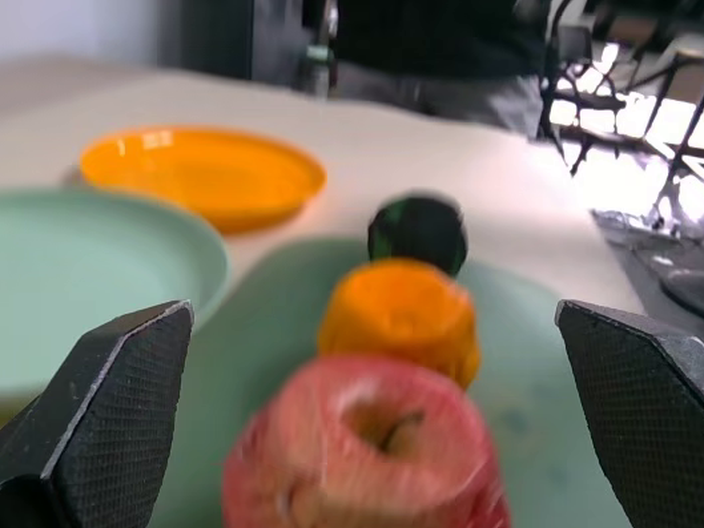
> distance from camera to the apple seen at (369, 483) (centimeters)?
Approx. 12.0 cm.
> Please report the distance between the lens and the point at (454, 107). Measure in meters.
Approx. 0.916 m.
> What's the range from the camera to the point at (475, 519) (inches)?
Approx. 4.9 in.
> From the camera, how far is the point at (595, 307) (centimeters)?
Approx. 9.4 cm.
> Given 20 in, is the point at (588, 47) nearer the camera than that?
Yes.
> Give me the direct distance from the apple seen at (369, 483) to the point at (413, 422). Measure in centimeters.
Approx. 2.6 cm.
